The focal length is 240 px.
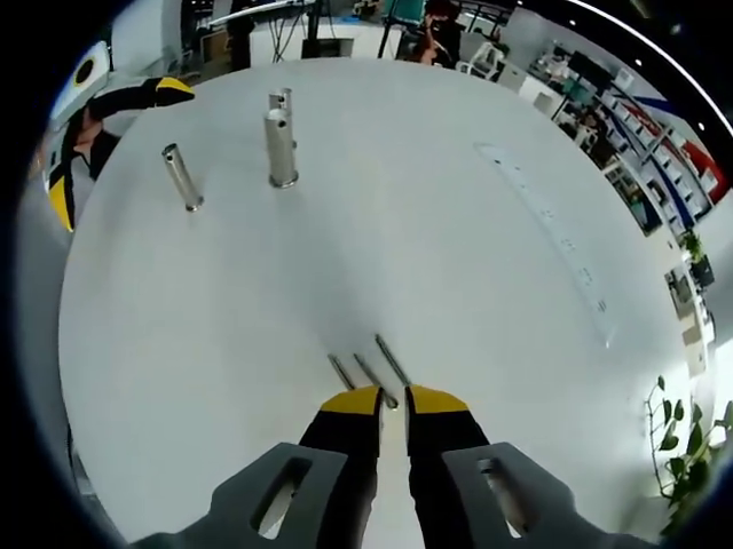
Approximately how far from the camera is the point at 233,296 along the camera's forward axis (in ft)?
0.43

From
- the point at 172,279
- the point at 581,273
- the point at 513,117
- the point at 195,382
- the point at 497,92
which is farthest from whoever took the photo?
the point at 497,92

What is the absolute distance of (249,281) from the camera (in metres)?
0.14

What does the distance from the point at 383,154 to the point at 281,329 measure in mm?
184

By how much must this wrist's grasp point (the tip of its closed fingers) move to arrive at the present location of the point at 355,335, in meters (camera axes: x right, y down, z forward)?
(-0.019, -0.029, 0.013)

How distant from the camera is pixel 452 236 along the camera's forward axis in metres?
0.19

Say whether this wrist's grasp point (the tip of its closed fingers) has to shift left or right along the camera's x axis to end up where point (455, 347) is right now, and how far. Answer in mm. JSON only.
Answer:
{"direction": "right", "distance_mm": 43}

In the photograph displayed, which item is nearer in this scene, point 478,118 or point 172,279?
point 172,279

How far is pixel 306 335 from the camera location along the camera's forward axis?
13.3cm

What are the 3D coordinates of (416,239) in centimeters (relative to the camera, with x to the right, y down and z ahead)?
(2.6, -2.9, 17.7)

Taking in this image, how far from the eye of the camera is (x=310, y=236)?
0.16m

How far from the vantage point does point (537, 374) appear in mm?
147

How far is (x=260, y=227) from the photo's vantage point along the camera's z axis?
15.7 centimetres

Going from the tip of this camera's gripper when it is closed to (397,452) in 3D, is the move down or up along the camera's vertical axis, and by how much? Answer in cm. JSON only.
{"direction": "down", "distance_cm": 3.6}

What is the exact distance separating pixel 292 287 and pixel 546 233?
25.4 cm

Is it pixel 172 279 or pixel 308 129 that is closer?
pixel 172 279

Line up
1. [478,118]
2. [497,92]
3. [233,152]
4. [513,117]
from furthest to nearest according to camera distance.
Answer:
[497,92] → [513,117] → [478,118] → [233,152]

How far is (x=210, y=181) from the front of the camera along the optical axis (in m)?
0.17

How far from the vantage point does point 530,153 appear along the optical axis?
312 mm

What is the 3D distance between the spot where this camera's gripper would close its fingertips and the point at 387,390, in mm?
3

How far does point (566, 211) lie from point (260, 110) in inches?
17.10

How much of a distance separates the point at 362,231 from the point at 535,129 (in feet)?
1.77

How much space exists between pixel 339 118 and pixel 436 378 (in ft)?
0.93

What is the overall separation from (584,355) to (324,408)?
0.757 ft

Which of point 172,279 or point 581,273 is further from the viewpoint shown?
point 581,273

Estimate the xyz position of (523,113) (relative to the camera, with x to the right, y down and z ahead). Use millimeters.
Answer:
(378, -441, 449)

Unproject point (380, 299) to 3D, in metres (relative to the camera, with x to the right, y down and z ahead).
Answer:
(0.000, 0.012, 0.151)
